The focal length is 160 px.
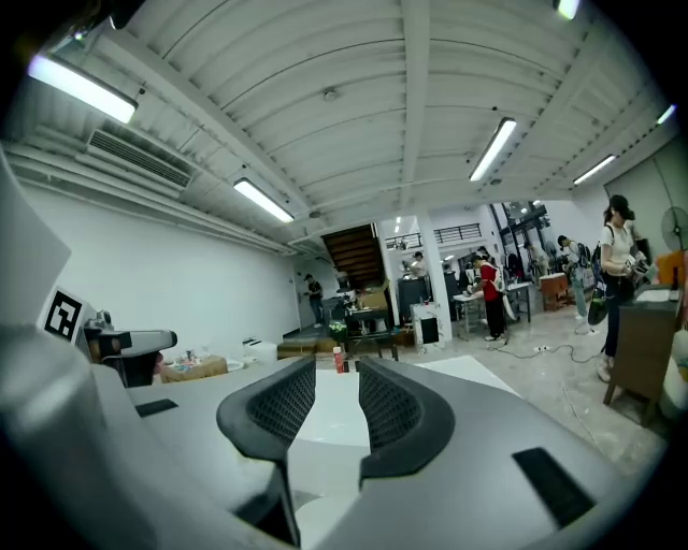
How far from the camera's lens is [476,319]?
2603 mm

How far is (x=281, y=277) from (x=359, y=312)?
2431 millimetres

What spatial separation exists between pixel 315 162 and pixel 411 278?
2.656 m

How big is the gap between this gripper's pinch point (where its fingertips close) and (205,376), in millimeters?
2005

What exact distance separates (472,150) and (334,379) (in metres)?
3.271

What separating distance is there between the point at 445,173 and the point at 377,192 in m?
1.213

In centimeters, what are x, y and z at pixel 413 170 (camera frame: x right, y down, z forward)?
(95.1, -144.6, 181.5)

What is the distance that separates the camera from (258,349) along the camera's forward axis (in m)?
2.471

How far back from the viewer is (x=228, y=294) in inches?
100.67

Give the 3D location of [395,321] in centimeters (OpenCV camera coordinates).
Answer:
(107.4, 84.3, 311.6)

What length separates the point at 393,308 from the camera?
3.121 meters

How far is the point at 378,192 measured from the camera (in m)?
2.685

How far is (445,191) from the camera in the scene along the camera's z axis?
269.4 cm

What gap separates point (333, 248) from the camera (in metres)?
4.238

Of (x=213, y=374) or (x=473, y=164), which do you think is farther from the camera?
(x=473, y=164)

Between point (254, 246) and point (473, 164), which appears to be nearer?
point (473, 164)

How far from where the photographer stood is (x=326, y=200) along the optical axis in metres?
2.722

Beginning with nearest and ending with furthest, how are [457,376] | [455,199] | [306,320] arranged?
[457,376] < [455,199] < [306,320]

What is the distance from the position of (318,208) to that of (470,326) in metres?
3.674

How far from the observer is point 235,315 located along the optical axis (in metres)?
2.625

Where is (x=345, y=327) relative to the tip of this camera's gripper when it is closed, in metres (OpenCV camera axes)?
(0.079, 0.734, 2.531)

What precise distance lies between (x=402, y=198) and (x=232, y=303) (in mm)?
3638

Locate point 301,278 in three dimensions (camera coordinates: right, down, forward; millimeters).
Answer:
(-1190, -25, 4809)

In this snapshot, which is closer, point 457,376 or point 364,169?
point 457,376

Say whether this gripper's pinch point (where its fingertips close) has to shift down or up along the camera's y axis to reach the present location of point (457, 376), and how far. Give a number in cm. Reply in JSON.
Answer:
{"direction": "down", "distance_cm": 55.8}

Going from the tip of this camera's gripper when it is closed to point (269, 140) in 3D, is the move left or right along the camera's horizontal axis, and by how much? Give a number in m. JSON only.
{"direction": "left", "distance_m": 0.748}

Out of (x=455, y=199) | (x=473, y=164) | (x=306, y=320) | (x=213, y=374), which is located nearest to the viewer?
(x=213, y=374)
